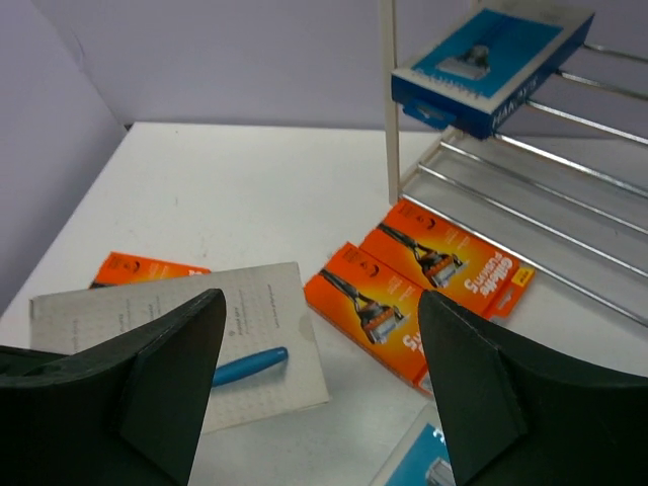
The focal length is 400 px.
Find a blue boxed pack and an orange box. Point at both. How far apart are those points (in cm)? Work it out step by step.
Blue boxed pack: pixel (473, 78), depth ~ 37.3 cm
Orange box: pixel (366, 299), depth ~ 48.6 cm
Offset in the image plane ~ 24.1 cm
Depth offset = 48.6 - 37.3 = 11.3 cm
Distance = sqrt(offset in the image plane**2 + depth offset**2) = sqrt(24.1**2 + 11.3**2) = 26.6 cm
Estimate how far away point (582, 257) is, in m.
0.493
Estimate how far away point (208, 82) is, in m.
0.691
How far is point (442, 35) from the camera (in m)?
0.420
